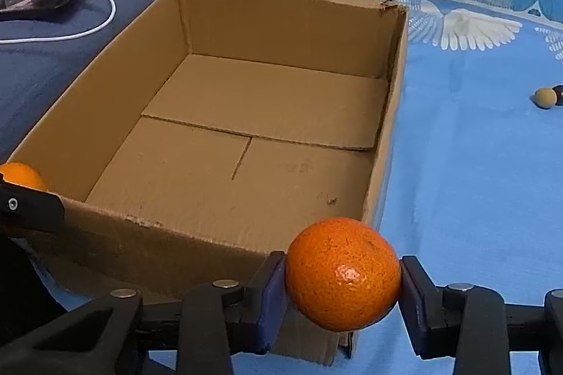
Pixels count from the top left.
versus the cardboard box seen at (x=235, y=118), the orange seen at (x=343, y=273) in camera depth: closer
Since the cardboard box seen at (x=235, y=118) won't move, the orange seen at (x=343, y=273) must go to the left in the image to meet it.
The vertical direction in the picture that takes the cardboard box seen at (x=235, y=118) to the orange seen at (x=343, y=273) is down.
